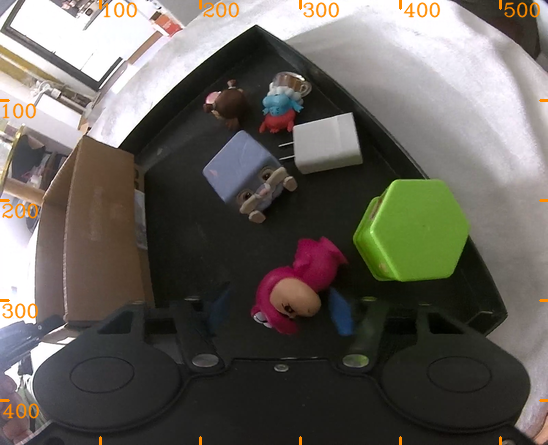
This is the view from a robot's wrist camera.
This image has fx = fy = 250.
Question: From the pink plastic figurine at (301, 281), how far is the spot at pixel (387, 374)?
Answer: 0.098 metres.

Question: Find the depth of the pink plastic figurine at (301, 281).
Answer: 0.145 metres.

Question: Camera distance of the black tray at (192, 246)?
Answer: 0.224 metres.

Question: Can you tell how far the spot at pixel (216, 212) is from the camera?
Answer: 0.222 metres.

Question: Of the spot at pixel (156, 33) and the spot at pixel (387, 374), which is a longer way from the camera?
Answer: The spot at pixel (156, 33).

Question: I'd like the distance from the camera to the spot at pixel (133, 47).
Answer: 1.878 metres.

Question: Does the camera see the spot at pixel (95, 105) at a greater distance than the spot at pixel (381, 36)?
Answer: Yep.

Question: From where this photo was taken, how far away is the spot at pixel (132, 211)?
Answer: 0.230 metres.

